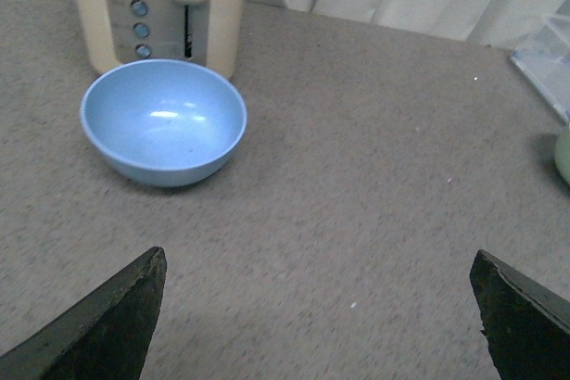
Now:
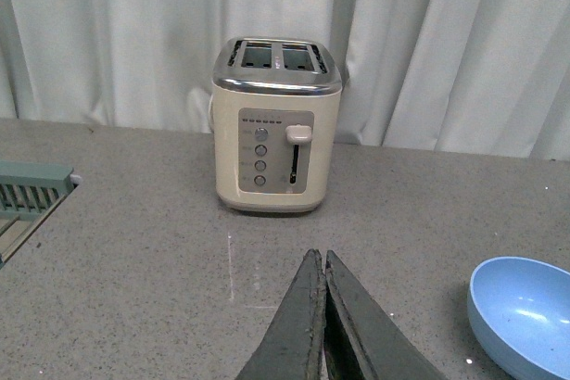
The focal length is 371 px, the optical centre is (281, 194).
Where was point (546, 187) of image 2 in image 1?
[475, 77]
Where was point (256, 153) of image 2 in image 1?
[132, 11]
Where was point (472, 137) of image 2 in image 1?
[412, 11]
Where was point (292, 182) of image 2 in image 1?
[188, 55]
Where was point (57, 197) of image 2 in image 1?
out of view
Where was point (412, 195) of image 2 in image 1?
[337, 77]
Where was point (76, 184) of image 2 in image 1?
out of view
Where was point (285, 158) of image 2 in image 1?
[175, 23]
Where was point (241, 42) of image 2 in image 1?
out of view
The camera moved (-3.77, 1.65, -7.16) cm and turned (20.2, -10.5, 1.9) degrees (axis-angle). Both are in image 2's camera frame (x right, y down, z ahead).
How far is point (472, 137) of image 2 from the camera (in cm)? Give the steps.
In image 1: (412, 11)
Lens distortion: small
Without the rotation = (412, 11) rotated by (-20.2, 10.5, -1.9) degrees = (472, 142)
Parallax in y = 142 - 137 = 5 px, too small to triangulate
Estimated depth ~ 69.5 cm
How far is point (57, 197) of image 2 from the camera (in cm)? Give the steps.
In image 1: out of view, so can't triangulate
Estimated depth ~ 57.7 cm
